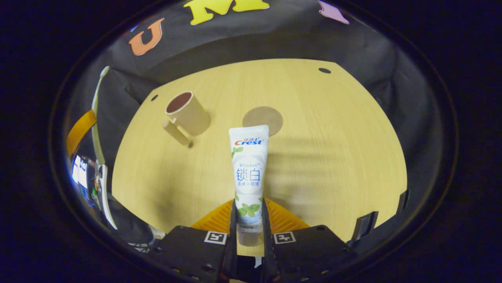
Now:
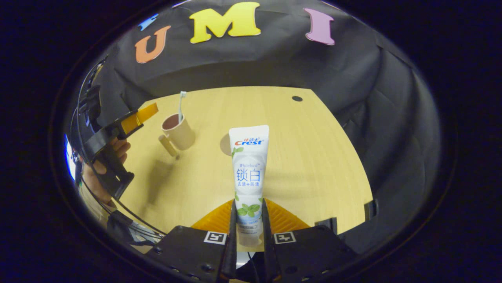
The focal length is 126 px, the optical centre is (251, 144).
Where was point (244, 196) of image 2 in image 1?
moved
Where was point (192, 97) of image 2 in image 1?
[204, 76]
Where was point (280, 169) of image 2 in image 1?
[334, 156]
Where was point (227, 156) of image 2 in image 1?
hidden
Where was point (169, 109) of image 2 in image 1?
[176, 93]
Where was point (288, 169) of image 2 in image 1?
[343, 156]
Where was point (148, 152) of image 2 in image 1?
[156, 147]
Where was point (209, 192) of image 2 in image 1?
hidden
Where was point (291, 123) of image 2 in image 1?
[331, 98]
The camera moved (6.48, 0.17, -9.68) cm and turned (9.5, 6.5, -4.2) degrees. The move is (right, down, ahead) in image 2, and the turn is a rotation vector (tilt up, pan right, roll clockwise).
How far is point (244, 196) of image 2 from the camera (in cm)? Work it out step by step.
Match in image 1: it moved, so can't triangulate
Depth by eye ≈ 11.4 cm
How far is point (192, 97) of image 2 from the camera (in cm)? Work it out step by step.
Match in image 1: (204, 76)
Lens distortion: too large to triangulate
Depth by eye ≈ 63.3 cm
